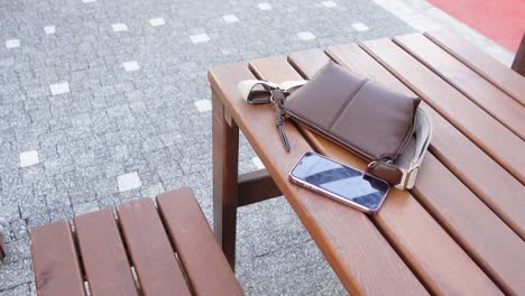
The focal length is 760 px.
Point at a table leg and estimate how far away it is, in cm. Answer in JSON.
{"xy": [226, 178], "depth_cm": 147.2}
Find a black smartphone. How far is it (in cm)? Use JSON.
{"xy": [340, 182], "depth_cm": 112.7}
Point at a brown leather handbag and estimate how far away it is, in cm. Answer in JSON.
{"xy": [353, 119], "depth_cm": 118.7}
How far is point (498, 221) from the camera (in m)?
1.101
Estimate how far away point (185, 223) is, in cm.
132.7
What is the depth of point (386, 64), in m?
1.436
